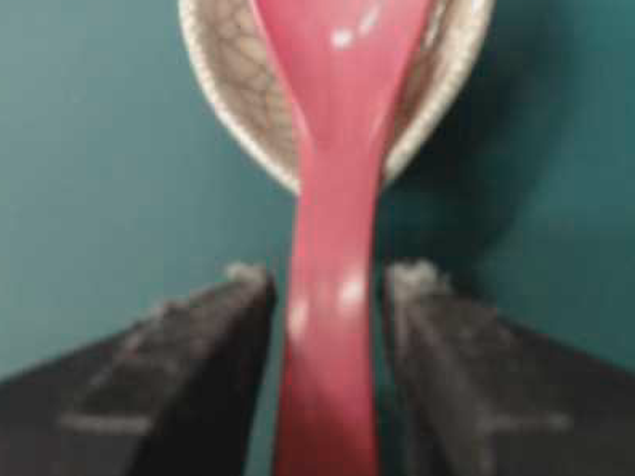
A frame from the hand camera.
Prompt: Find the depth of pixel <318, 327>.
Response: 7.0 inches

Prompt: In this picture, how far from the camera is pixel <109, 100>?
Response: 9.5 inches

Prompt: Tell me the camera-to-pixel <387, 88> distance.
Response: 7.7 inches

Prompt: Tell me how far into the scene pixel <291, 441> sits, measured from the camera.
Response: 6.7 inches

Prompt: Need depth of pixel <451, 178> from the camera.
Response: 8.5 inches

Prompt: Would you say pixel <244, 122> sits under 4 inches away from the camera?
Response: no

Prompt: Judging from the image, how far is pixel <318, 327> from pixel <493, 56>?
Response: 3.3 inches

